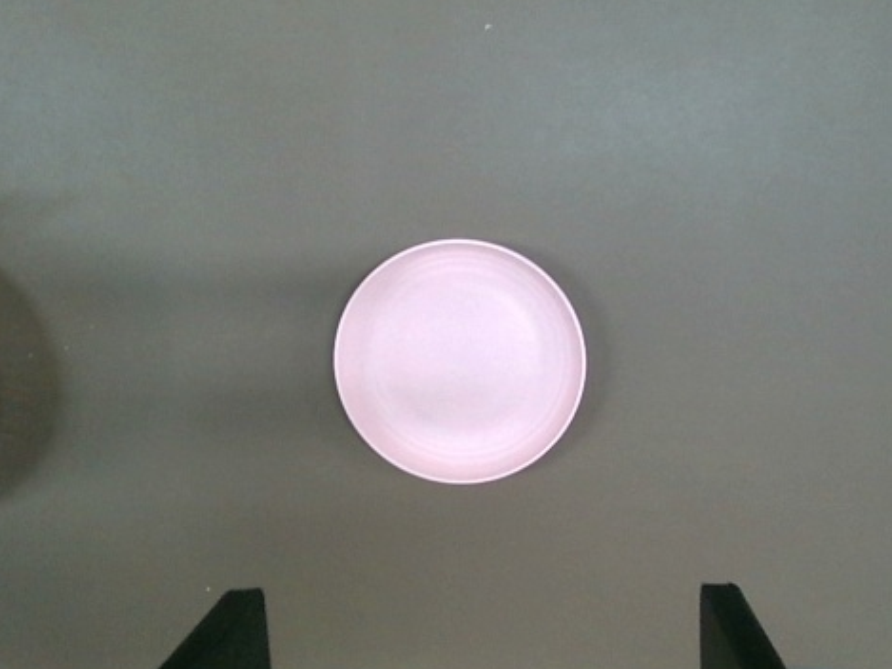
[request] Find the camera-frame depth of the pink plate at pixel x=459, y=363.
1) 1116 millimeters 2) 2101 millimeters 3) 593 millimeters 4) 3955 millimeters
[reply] 3
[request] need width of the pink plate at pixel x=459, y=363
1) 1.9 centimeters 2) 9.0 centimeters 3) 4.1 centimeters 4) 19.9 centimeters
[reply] 4
